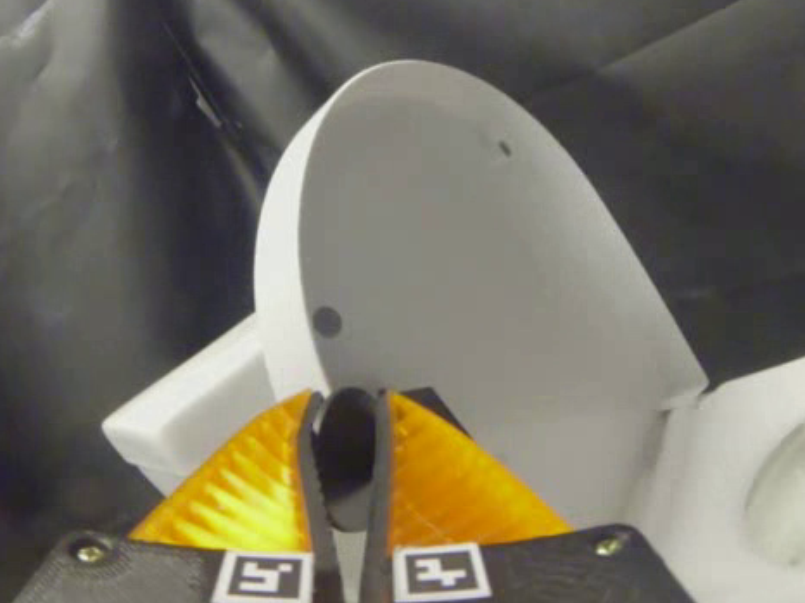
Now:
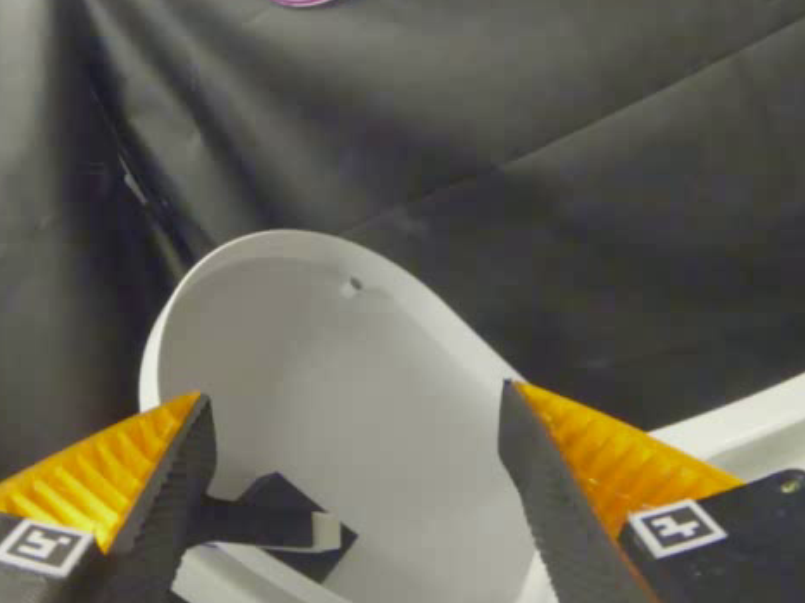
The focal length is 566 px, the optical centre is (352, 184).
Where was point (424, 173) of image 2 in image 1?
[518, 83]
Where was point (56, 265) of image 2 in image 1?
[127, 192]
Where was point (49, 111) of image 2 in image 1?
[115, 36]
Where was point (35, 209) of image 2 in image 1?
[104, 135]
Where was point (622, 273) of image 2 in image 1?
[732, 189]
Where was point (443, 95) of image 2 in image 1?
out of view
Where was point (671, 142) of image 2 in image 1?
[776, 44]
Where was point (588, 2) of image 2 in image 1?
out of view
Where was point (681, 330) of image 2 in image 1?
[791, 254]
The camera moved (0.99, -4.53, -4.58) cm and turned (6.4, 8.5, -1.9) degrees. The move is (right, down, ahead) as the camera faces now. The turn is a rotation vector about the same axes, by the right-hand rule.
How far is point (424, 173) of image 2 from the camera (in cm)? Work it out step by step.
Same point in image 1: (518, 83)
Lens distortion: too large to triangulate
Depth by eye ≈ 74.9 cm
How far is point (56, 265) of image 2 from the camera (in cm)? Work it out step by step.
Same point in image 1: (127, 192)
Lens distortion: too large to triangulate
Depth by eye ≈ 60.3 cm
